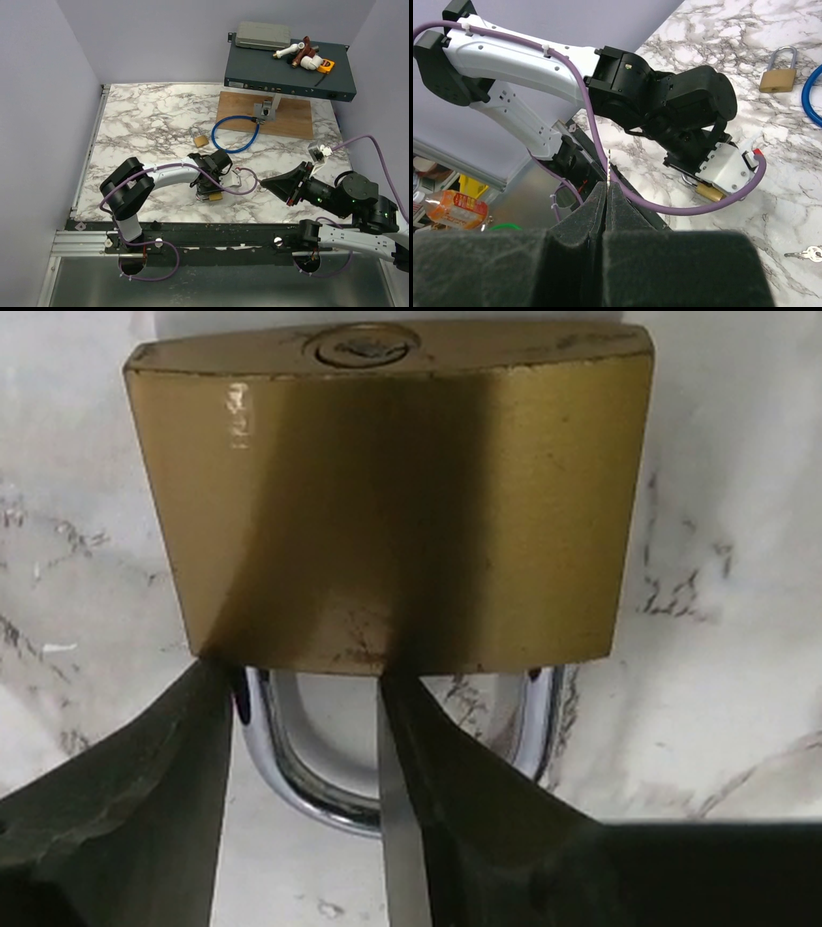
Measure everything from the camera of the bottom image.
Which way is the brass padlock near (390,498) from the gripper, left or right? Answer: right
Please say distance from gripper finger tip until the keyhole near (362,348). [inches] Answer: 2.5
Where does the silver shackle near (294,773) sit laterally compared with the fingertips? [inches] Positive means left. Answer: +0.1
